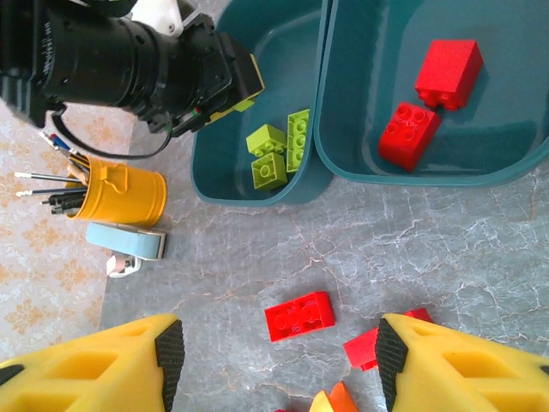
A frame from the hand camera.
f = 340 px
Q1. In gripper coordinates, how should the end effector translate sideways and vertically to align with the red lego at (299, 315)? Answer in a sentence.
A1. It's 0.019 m right and 0.152 m down in the gripper's frame.

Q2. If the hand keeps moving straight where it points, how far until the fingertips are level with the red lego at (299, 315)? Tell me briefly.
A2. 0.161 m.

